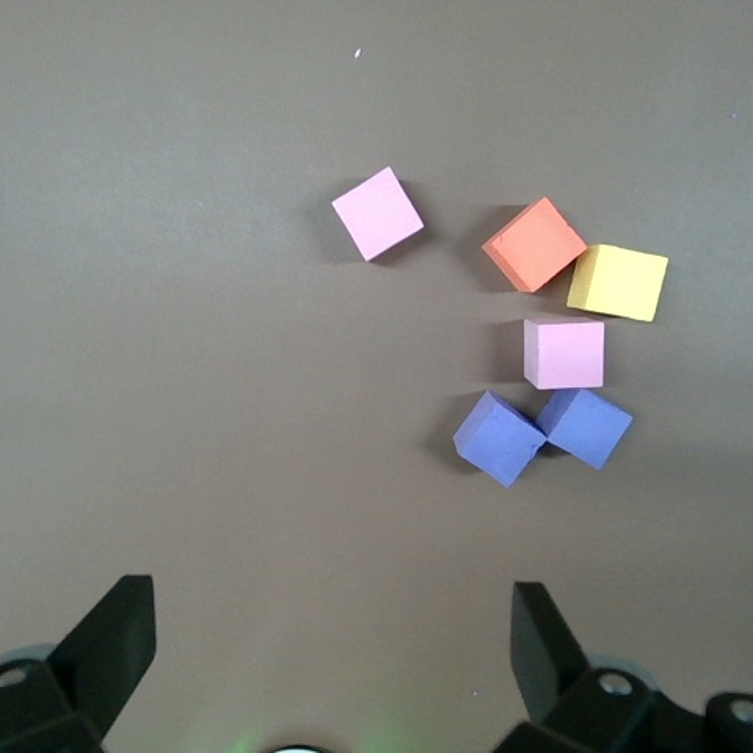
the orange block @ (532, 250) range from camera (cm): 54.2
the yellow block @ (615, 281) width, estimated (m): 0.077
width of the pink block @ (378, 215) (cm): 5.9
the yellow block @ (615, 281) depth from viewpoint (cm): 54.6
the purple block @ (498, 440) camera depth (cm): 57.4
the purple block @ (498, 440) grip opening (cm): 7.2
